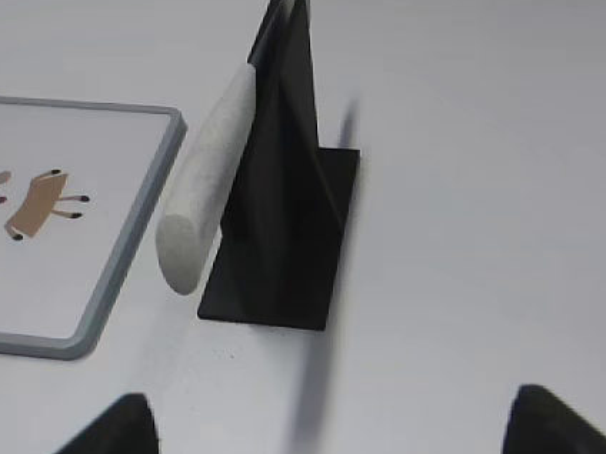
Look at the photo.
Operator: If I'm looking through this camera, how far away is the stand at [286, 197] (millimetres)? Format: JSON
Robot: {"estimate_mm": 416}
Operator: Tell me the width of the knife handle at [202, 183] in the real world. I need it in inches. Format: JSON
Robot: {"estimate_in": 0.9}
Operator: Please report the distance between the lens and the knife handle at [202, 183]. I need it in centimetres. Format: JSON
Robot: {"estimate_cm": 28.5}
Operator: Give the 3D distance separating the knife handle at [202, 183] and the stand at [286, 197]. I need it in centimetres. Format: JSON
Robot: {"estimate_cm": 13.4}
